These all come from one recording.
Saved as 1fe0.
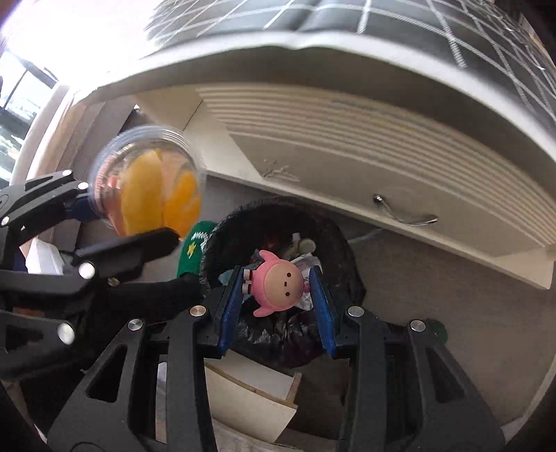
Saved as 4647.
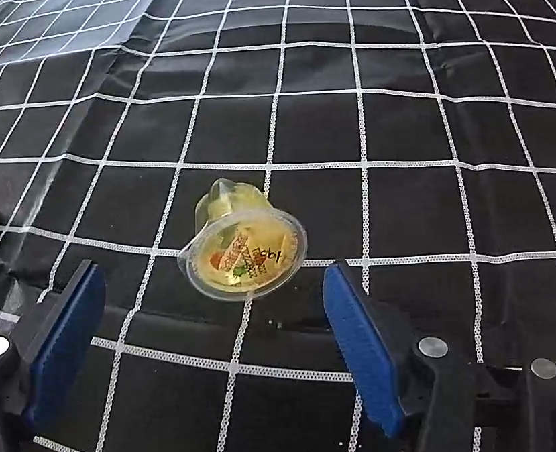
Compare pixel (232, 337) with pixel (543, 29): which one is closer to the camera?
Should be pixel (232, 337).
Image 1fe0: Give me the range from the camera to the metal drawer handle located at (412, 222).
Estimated at 28.8 centimetres.
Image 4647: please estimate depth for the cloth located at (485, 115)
I'd estimate 20.9 centimetres.
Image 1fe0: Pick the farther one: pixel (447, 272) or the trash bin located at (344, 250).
pixel (447, 272)
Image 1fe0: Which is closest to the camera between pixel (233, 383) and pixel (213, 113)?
Pixel (213, 113) sits closer.
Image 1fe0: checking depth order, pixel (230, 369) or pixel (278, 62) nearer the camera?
Pixel (278, 62), by the look of it.
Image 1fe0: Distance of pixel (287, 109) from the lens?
Pixel (287, 109) sits about 18.5 centimetres away.
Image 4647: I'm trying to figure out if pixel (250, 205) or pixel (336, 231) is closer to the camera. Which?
That's pixel (250, 205).
